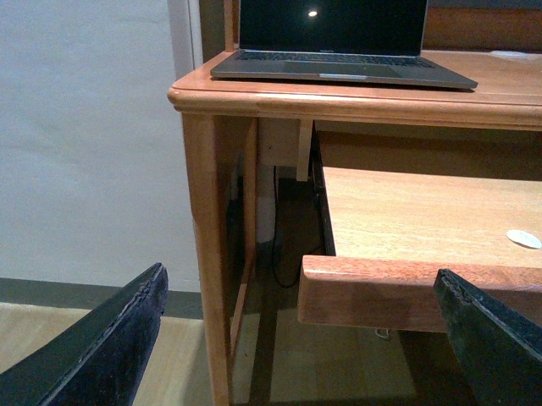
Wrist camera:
Q1. If the hand keeps moving straight where it points, how far until the fingertips are level with the small white disc near <520, 237> in centimeters? Answer in JSON.
A1. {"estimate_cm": 15.3}

Q2. Is the tool tip left of the small white disc near <520, 237>? Answer in JSON.
A2. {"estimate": true}

